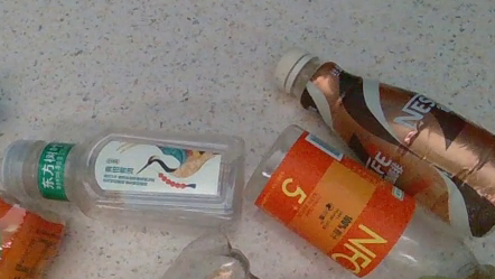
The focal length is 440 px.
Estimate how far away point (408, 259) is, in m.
0.237
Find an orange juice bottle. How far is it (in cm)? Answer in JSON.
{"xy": [1, 250], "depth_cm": 26.1}
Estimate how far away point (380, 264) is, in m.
0.241
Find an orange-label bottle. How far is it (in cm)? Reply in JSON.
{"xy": [351, 213], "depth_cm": 24.3}
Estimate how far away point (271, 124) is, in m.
0.326
